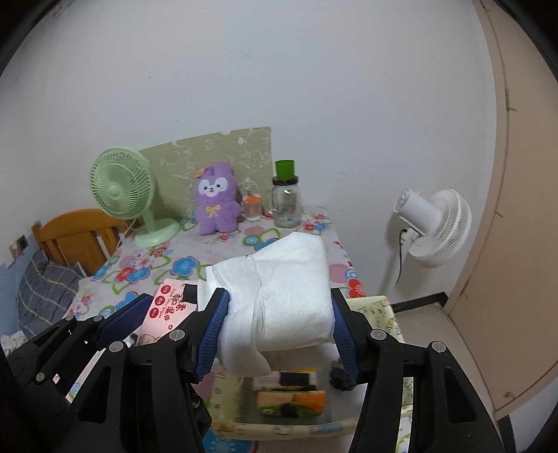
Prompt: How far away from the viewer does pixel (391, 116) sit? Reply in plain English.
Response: Along the camera's viewing axis, pixel (391, 116) is 56.9 centimeters out.

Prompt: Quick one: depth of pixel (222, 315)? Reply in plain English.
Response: The estimated depth of pixel (222, 315) from the camera is 9.9 centimeters.

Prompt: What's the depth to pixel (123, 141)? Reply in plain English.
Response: Seen from the camera, pixel (123, 141) lies at a depth of 57.6 centimeters.

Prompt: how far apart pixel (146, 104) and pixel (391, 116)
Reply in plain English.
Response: Straight-line distance, pixel (146, 104) to pixel (391, 116): 83.6 centimeters.

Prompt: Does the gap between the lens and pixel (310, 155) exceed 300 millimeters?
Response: Yes

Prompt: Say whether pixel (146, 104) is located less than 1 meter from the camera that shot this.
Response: Yes

